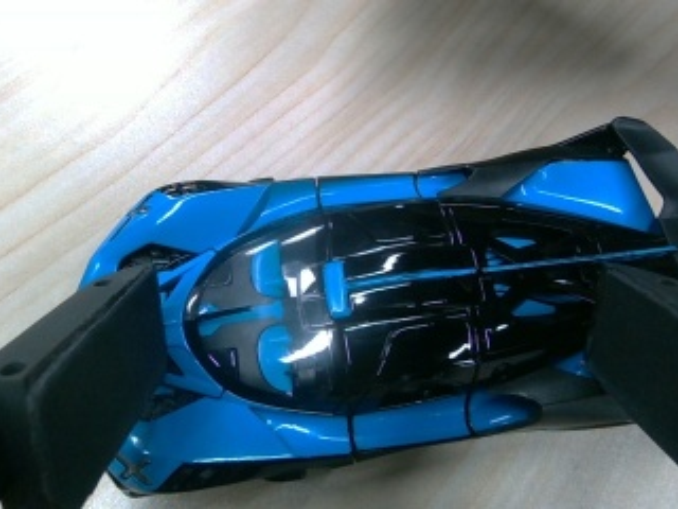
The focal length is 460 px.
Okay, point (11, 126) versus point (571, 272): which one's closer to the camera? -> Point (571, 272)
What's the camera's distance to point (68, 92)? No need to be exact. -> 148 millimeters
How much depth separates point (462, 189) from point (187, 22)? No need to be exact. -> 51 millimeters
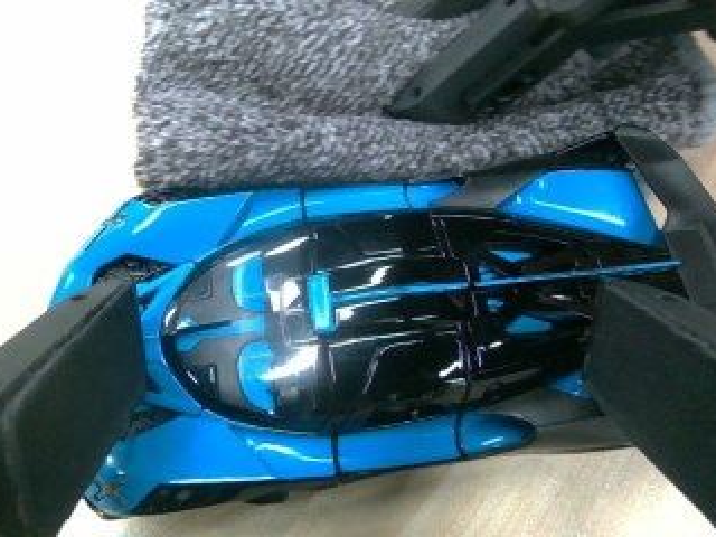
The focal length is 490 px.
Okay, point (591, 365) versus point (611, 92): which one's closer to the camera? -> Point (591, 365)
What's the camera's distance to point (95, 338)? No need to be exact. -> 68 millimeters
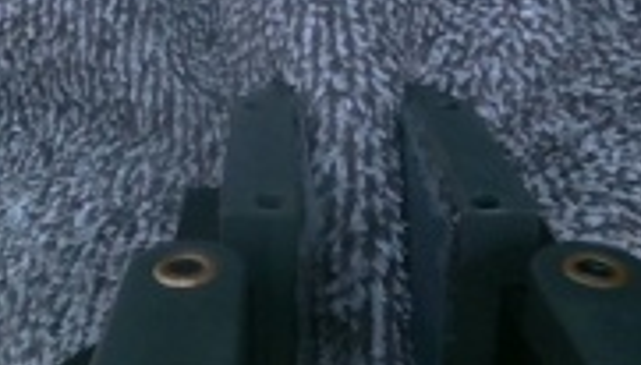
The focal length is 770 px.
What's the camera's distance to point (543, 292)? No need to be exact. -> 67 millimeters
